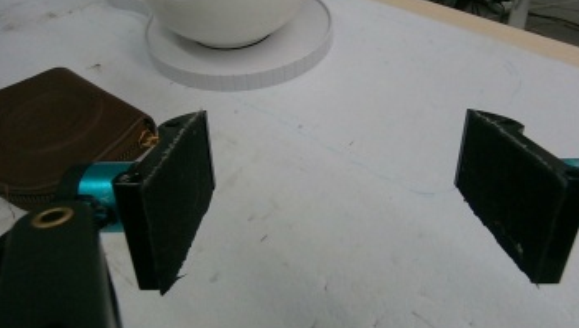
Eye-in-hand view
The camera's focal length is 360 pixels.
depth check: the point at <400, 147> beyond the point at <408, 261>? (Y/N) Y.
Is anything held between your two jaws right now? No, there is nothing between the jaws.
Range to the point at <315, 89>? (in centimetres) Roughly is fine. 28cm.
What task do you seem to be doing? Possibly reaching for something on a table
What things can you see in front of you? Brown zippered pouch, white bowl-like object, round white base, white tabletop, gripper jaws
I'd like the distance from the camera to the pouch at <38, 132>. (in centimetres) Roughly is fine. 22cm.
Could you estimate how far the point at <434, 126> is from the camera? (in centimetres) Roughly is fine. 25cm.
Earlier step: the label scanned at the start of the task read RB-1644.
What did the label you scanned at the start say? RB-1644
